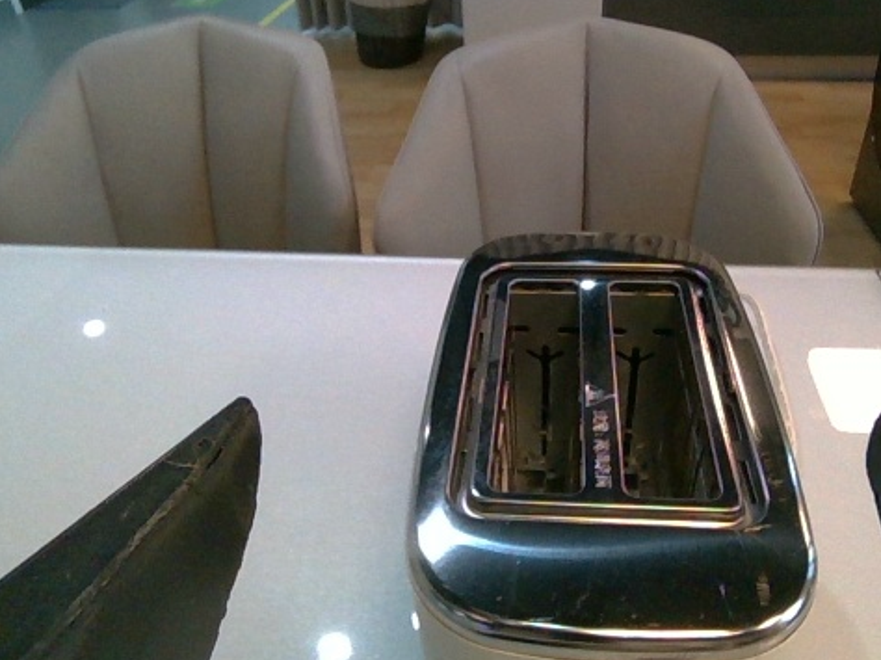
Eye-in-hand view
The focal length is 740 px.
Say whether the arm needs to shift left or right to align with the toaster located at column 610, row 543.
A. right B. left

A

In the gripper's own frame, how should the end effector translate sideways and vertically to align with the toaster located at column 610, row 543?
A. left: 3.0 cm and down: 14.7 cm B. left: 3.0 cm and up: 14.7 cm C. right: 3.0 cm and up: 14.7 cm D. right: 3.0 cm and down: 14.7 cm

D

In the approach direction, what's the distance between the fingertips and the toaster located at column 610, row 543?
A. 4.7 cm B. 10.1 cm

B

